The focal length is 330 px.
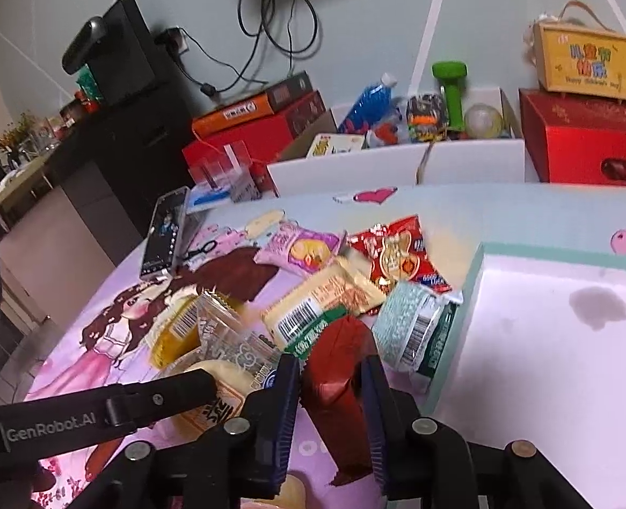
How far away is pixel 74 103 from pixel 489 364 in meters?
1.231

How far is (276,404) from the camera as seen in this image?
3.41 inches

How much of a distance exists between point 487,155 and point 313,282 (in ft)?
0.994

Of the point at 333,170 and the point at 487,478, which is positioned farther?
the point at 333,170

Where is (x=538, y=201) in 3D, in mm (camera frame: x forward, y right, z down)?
(313, 258, -65)

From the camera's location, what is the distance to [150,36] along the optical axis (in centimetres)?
67.3

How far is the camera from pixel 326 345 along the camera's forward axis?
129 millimetres

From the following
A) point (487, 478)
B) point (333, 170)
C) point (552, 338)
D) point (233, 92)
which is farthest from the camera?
point (233, 92)

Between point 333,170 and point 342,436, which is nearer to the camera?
point 342,436

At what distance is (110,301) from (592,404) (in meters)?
0.603

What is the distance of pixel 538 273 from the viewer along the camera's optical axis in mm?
235

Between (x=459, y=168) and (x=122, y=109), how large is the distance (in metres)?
0.733

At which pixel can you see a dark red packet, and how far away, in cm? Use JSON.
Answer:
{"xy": [339, 381], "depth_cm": 10.7}

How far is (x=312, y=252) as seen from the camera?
1.072 feet

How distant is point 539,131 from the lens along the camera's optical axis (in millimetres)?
397

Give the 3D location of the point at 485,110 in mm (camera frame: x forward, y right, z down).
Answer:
(434, 267, -231)

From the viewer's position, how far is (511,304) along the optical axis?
0.228 meters

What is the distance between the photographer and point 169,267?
45.4cm
